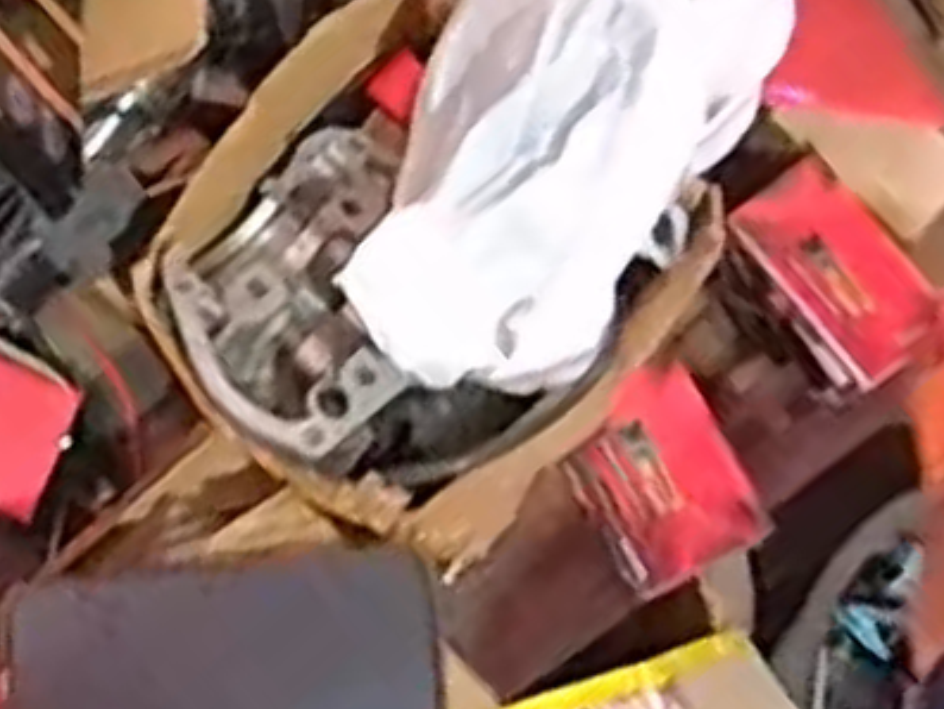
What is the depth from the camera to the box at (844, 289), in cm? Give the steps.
Opposite edges: (769, 183), (906, 368)
True size across the line of sight: about 10.8 cm
Apparent size = sqrt((906 - 769)^2 + (368 - 183)^2) = 230 px
Focal length: about 1580 px
Distance from the camera = focal length * true size / apparent size = 1580 * 10.8 / 230 = 74.2 cm
